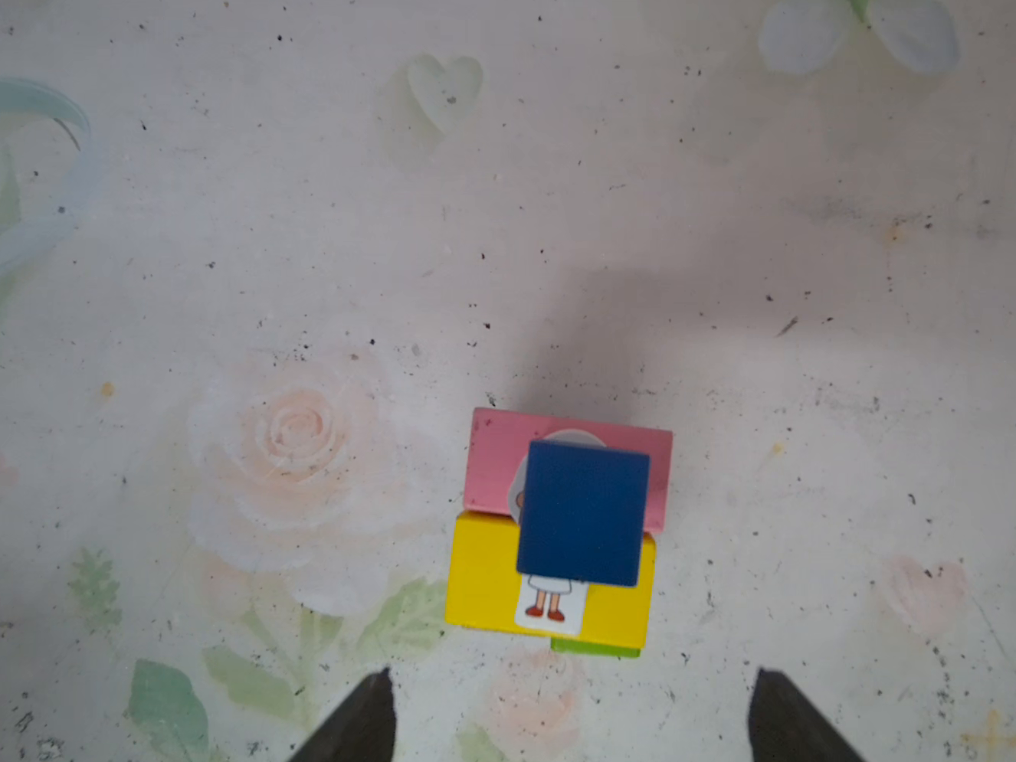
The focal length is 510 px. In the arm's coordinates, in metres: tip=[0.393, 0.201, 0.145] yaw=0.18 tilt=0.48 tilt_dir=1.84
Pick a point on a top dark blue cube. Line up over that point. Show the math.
Top dark blue cube: pixel (582, 510)
Spot straight below the gripper: (575, 613)
Error right in the picture ≈ 0.002 m
Error up in the picture ≈ 0.028 m
Picture right, in the arm's axes = (cos(yaw), sin(yaw)) = (cos(0.18), sin(0.18)) = (0.984, 0.179)
Picture up, in the arm's axes = (-sin(yaw), cos(yaw)) = (-0.179, 0.984)
Move = error right × picture right + error up × picture up = 0.002 × (0.984, 0.179) + 0.028 × (-0.179, 0.984) = (-0.003, 0.028) m
New position = tip + move = (0.393, 0.201) + (-0.003, 0.028) = (0.390, 0.229) m
Distance to move = √((-0.003)² + 0.028²) = 0.028 m
Lined up before the move (within 0.02 m)? 0.028 ≥ 0.02, so no
